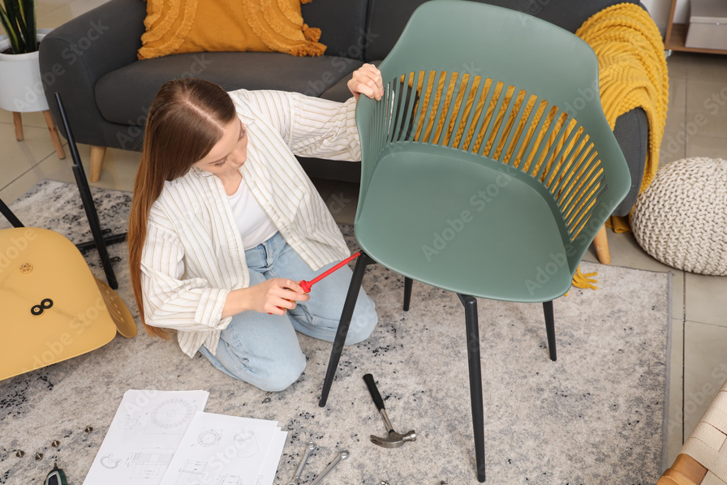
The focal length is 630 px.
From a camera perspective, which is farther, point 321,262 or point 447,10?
point 321,262

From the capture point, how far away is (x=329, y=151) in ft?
5.05

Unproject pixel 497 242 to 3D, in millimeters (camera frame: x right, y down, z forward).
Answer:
(272, -1, 1264)

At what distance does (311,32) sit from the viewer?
7.43 ft

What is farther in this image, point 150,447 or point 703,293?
point 703,293

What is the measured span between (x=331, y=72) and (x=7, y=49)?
121cm

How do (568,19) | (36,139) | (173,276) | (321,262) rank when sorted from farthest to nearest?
(36,139) → (568,19) → (321,262) → (173,276)

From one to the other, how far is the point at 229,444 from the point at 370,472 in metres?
0.33

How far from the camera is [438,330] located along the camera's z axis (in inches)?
67.8

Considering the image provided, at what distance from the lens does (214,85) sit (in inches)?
49.7

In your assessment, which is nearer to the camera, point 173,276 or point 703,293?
point 173,276

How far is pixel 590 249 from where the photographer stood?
6.37ft

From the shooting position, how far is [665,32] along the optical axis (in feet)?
9.61

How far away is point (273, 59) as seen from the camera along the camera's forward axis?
2.22 meters

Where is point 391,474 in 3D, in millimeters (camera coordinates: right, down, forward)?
(62, 516, 1393)

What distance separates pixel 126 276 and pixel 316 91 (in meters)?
0.84

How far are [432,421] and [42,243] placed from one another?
1.13 metres

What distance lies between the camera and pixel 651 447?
1.40 m

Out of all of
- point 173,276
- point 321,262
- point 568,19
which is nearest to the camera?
point 173,276

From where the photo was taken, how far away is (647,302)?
1.75m

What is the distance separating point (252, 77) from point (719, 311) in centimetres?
158

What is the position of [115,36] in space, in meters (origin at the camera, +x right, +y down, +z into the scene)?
(-0.87, -0.72, 2.21)

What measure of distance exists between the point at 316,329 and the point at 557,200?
73 cm
